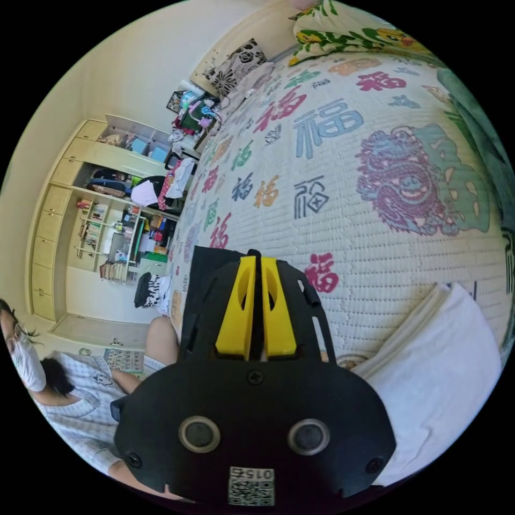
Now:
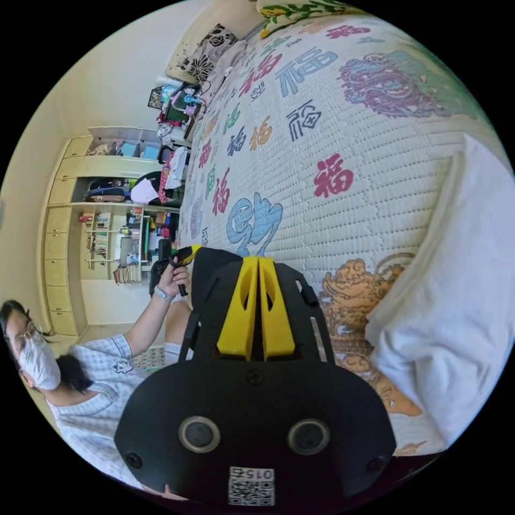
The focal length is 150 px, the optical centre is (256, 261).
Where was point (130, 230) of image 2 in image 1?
[124, 227]
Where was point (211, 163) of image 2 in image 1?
[215, 195]
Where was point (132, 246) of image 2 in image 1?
[123, 244]
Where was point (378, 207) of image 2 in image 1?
[349, 316]
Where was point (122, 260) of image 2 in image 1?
[111, 256]
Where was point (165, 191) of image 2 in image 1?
[165, 199]
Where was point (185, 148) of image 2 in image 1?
[193, 160]
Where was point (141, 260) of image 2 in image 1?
[130, 260]
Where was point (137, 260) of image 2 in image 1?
[125, 260]
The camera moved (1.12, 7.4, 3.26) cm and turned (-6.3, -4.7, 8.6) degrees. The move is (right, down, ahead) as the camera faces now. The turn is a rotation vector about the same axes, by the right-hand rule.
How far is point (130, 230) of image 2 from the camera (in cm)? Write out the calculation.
Same point in image 1: (124, 227)
Lens distortion: too large to triangulate
Depth ≈ 200.5 cm
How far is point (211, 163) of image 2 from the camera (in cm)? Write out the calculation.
Same point in image 1: (215, 195)
Lens distortion: too large to triangulate
Depth ≈ 45.3 cm
